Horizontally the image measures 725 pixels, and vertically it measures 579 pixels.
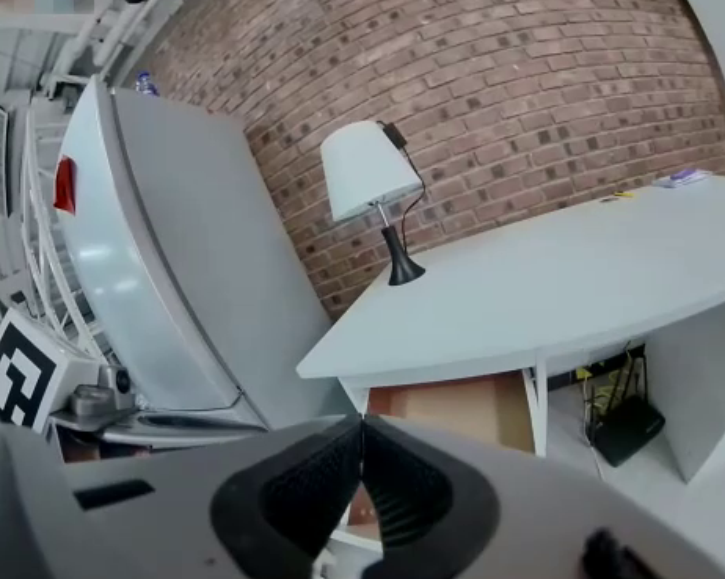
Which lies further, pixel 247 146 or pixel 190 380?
pixel 247 146

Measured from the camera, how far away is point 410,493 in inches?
2.64

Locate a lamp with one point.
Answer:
[374, 179]

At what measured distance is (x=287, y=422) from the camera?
571mm

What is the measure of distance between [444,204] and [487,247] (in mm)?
270

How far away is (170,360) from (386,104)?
3.142 feet

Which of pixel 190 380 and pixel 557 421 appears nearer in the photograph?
pixel 190 380

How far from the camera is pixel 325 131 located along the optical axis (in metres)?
0.748

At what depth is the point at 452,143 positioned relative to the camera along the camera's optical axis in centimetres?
66.6

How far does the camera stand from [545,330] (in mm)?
204

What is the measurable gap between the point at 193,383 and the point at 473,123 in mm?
1055

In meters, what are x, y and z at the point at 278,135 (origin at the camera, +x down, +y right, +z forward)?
(-0.594, -0.324, 0.791)

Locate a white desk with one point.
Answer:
(595, 275)

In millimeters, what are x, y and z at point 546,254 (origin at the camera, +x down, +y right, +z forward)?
(-64, 334, 360)

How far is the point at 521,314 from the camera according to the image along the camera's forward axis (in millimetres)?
248

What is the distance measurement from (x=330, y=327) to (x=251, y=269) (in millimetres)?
414

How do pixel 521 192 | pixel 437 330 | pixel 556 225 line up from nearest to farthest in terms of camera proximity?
pixel 437 330
pixel 556 225
pixel 521 192

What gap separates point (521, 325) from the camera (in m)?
0.230

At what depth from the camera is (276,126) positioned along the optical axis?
0.778 meters

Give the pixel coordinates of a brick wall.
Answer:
(515,38)
